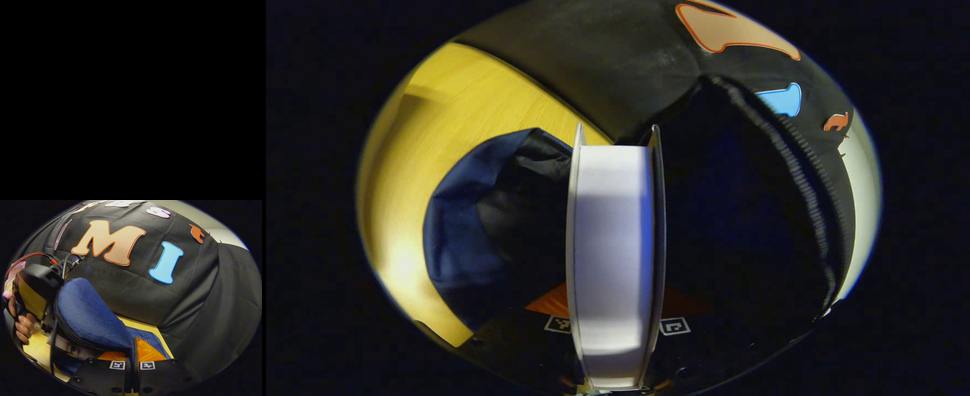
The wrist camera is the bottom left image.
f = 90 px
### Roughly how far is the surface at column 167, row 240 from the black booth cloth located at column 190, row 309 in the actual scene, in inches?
23.7 inches

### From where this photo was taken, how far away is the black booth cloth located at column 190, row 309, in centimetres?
57.2 centimetres

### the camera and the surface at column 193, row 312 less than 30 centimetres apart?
no

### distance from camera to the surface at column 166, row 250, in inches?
17.2 inches

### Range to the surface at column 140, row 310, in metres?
0.550 metres

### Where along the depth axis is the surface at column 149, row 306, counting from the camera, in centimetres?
54.2 centimetres

